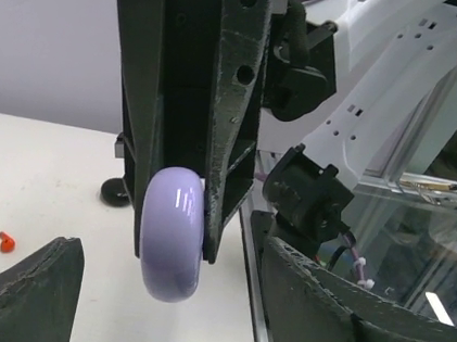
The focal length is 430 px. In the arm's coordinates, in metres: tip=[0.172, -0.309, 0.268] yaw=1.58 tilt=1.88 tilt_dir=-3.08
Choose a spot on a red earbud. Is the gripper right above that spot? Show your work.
Red earbud: pixel (5, 242)
Going straight down, the gripper lands at: (170, 246)
Gap right in the image ~ -0.158 m
Gap up in the image ~ 0.254 m
Image right, in the arm's axes = (cos(yaw), sin(yaw)) = (cos(1.58), sin(1.58)) = (-0.009, 1.000)
Image up, in the arm's axes = (-sin(yaw), cos(yaw)) = (-1.000, -0.009)
Move = gap right * image right + gap up * image up = -0.158 * (-0.009, 1.000) + 0.254 * (-1.000, -0.009) = (-0.253, -0.160) m
Goal = tip + move = (0.172, -0.309) + (-0.253, -0.160) = (-0.081, -0.469) m
Distance to move = sqrt((-0.253)**2 + (-0.160)**2) = 0.299 m
Lined up (within 0.02 m)? 0.299 >= 0.02, so no
